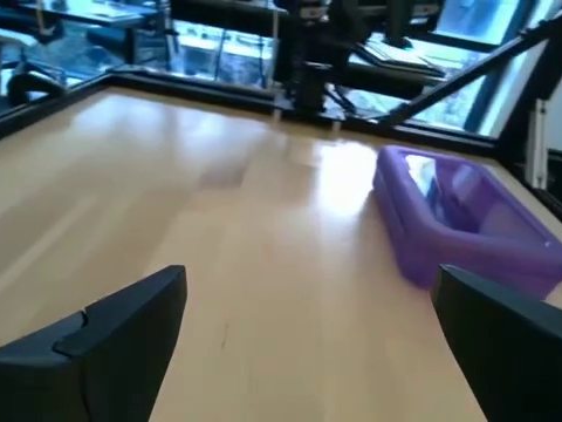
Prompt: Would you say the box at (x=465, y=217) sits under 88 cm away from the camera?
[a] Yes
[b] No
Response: [a] Yes

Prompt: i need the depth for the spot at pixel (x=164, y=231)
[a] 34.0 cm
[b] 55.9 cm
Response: [a] 34.0 cm

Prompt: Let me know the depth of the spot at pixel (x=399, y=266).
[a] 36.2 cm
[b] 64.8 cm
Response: [a] 36.2 cm

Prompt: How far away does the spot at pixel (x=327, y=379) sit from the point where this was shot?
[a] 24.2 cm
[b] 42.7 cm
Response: [a] 24.2 cm

